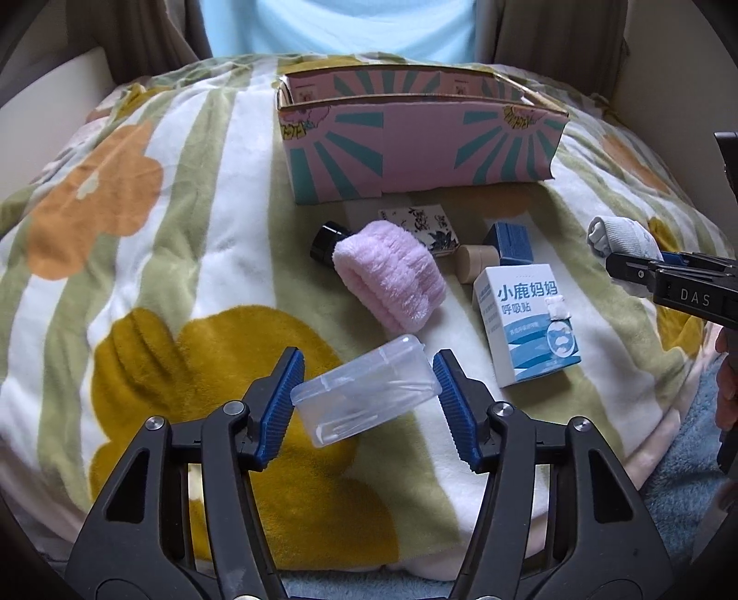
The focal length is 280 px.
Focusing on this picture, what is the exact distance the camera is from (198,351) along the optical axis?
16.8cm

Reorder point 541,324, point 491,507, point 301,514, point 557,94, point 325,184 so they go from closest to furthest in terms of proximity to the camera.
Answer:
1. point 491,507
2. point 301,514
3. point 541,324
4. point 325,184
5. point 557,94

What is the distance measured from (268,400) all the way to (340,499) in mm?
102

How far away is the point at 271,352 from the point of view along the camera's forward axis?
18.2 centimetres

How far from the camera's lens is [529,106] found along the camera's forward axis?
21.9 centimetres

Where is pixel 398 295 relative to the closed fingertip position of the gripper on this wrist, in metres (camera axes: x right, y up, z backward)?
(0.019, 0.027, -0.050)

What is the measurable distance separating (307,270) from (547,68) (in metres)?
1.336

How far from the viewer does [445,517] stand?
12.5 centimetres

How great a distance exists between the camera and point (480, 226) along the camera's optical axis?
272 millimetres

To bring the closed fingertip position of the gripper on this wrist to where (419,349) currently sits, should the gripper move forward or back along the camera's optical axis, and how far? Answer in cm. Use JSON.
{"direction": "back", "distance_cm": 2.3}

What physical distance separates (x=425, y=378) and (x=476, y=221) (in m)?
0.216

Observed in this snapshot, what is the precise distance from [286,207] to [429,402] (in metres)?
0.214

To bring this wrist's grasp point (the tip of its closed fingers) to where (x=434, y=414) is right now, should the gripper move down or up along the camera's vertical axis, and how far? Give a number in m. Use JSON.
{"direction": "down", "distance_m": 0.050}

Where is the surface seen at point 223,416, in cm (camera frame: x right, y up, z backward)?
(-4.4, -4.0, -7.0)

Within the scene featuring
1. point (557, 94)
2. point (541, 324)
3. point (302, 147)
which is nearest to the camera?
point (541, 324)

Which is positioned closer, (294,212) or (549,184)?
(294,212)

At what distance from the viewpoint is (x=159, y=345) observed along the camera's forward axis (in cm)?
17.4

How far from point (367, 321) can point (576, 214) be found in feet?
0.970

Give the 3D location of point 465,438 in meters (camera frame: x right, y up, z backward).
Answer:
(0.029, -0.047, -0.074)

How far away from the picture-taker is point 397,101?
0.199m

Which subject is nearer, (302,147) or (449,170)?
(302,147)

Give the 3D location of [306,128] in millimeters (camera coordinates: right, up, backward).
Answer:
(-52, 126, -204)

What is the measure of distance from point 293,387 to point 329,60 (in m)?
0.788

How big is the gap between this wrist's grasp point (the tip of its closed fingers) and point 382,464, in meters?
0.075

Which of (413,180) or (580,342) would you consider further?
(413,180)

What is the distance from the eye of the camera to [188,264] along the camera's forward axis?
0.758ft

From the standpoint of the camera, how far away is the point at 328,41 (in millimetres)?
796
